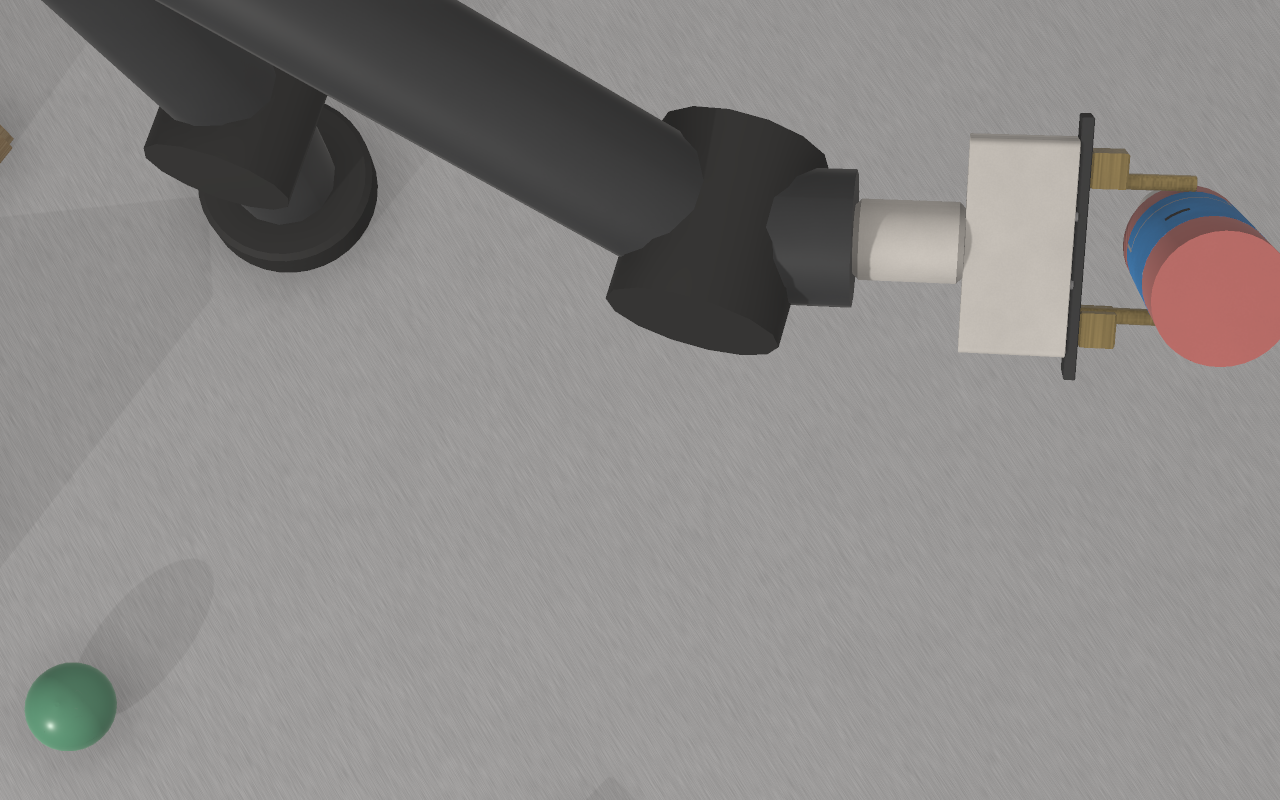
Prompt: Tell me how much more distant pixel (163,91) is than the bottle at (1204,276). I need it in cm. Say it as you would aloud.
Response: twenty-three centimetres

Prompt: Say the depth of the ball at (70,706). I need it in cm. Say it as you would aloud.
Response: one hundred nine centimetres

Prompt: Identify the one closer to the camera: pixel (353,169) or pixel (1204,194).
Response: pixel (1204,194)

